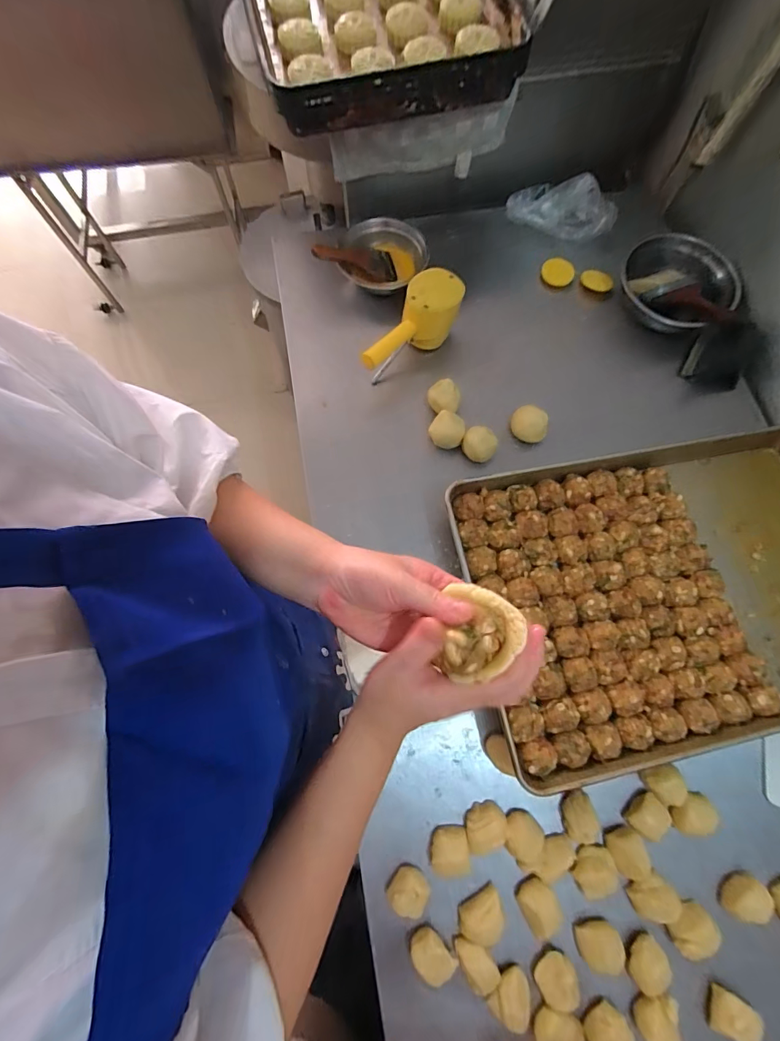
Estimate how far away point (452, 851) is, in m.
0.491
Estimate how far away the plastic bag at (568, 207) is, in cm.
80.9
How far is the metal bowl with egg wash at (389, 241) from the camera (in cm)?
77.8
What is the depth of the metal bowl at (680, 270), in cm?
75.2
